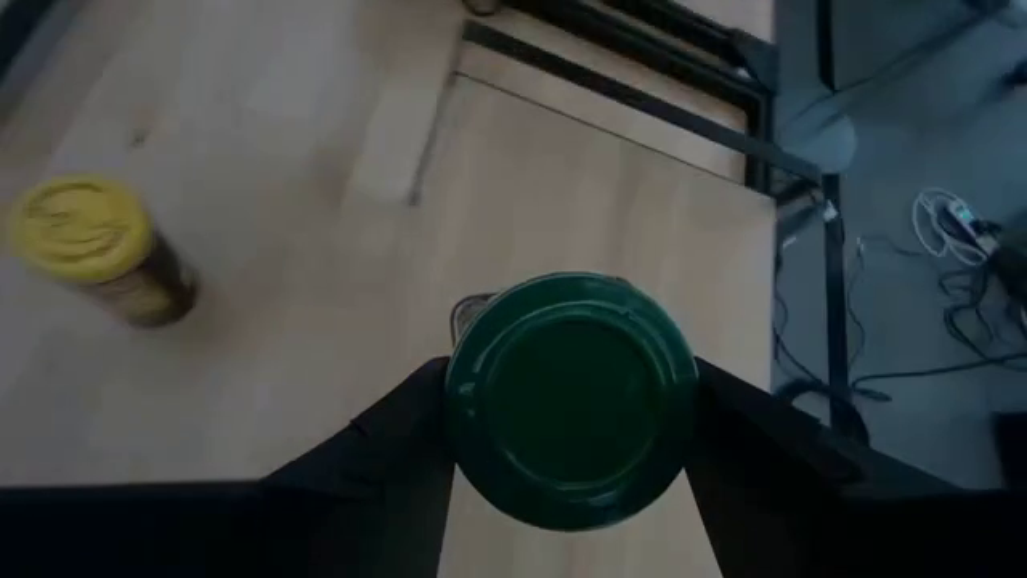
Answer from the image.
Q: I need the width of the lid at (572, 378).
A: 0.043 m
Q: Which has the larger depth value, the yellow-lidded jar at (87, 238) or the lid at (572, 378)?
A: The yellow-lidded jar
